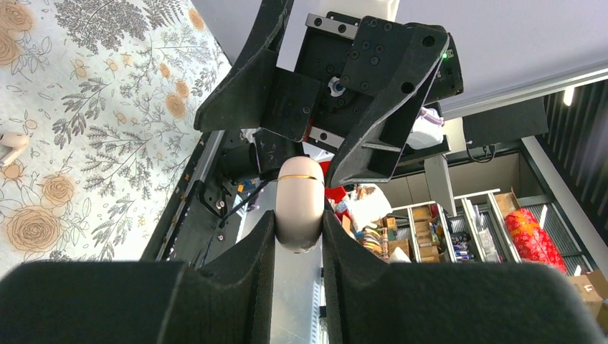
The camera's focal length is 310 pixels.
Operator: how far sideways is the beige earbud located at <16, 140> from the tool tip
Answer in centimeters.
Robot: Left 24.6cm.
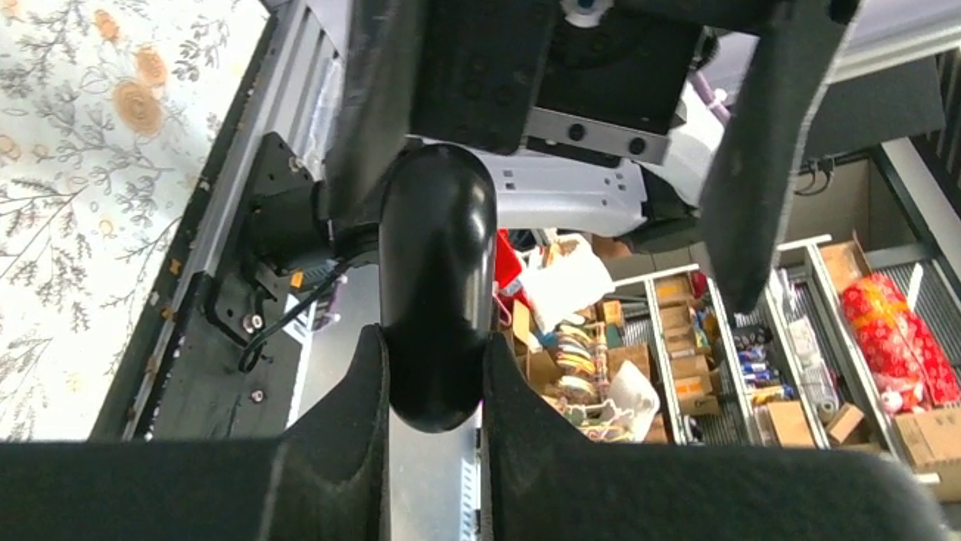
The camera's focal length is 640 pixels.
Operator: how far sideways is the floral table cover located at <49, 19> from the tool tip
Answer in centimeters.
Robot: Left 24.2cm.
